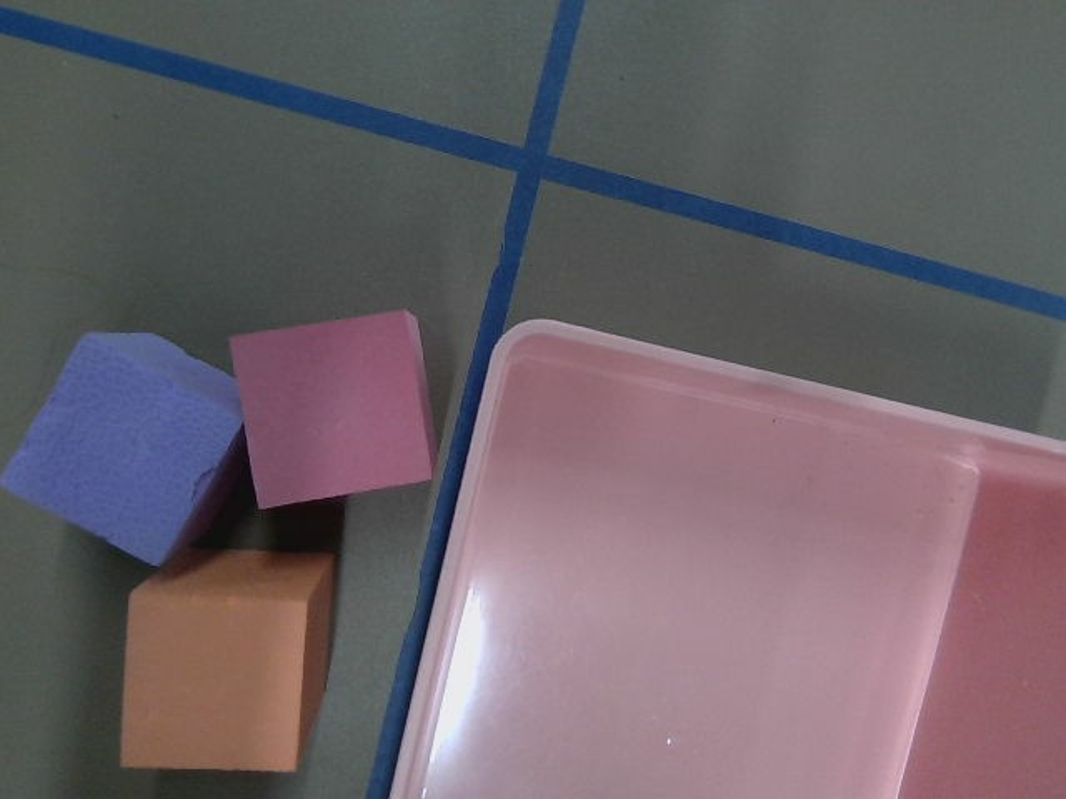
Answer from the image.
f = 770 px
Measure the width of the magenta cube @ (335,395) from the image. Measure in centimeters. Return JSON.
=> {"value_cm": 5.9}
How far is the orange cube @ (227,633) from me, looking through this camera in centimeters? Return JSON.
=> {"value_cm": 25.8}
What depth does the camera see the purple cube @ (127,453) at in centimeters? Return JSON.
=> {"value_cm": 25.0}
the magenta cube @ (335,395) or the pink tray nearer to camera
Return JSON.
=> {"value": "magenta cube"}
